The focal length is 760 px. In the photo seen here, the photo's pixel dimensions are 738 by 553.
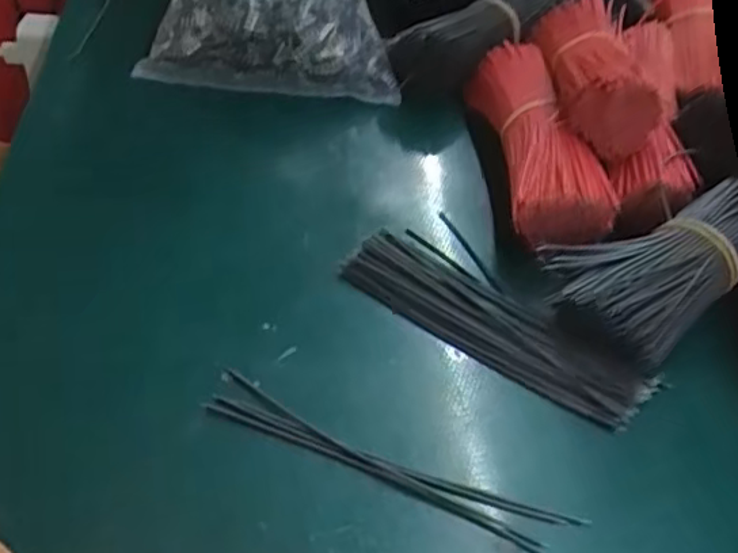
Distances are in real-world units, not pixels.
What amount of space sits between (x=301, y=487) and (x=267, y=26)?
21.9 centimetres

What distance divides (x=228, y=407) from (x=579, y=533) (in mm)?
117

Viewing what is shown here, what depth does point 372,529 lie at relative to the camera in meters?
0.224

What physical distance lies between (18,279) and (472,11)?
0.261 metres

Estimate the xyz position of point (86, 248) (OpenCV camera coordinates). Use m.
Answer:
(-0.135, -0.013, 0.361)

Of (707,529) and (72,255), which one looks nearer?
(707,529)

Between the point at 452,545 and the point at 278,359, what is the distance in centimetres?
8.4

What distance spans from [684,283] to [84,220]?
26.3cm

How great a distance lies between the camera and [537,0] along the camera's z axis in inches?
16.06

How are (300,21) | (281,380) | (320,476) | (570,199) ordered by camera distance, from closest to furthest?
1. (320,476)
2. (281,380)
3. (570,199)
4. (300,21)

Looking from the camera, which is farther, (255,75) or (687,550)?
(255,75)

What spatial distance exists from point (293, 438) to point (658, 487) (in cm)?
12.1

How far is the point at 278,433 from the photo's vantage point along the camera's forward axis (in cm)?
24.1

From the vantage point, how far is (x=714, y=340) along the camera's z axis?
290mm

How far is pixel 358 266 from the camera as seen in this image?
296 mm

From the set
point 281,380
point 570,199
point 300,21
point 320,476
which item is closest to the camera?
point 320,476

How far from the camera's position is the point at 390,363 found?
0.268m

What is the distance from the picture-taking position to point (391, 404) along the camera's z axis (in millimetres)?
256

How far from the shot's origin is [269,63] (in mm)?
363

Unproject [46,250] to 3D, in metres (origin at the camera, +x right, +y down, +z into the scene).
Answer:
(-0.151, -0.012, 0.353)

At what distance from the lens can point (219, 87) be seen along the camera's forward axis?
14.58 inches

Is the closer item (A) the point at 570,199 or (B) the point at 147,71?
(A) the point at 570,199

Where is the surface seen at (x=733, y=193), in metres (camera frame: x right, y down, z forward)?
(0.144, -0.033, 0.298)
